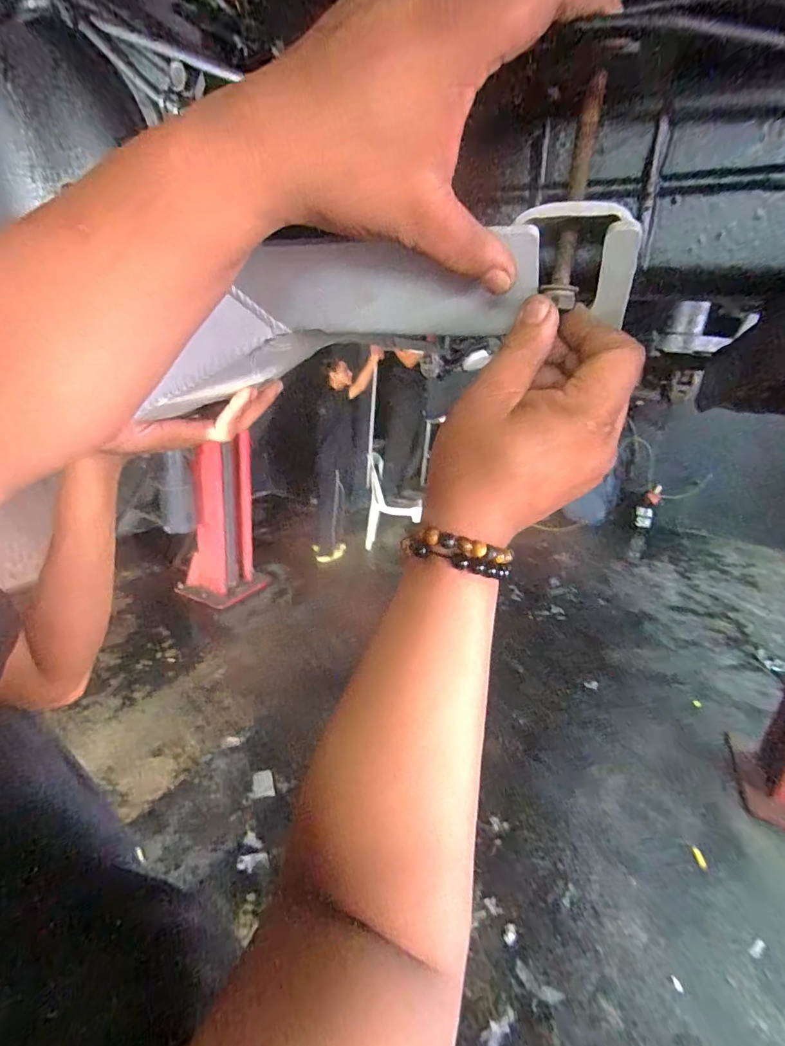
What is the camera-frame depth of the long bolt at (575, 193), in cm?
23.4
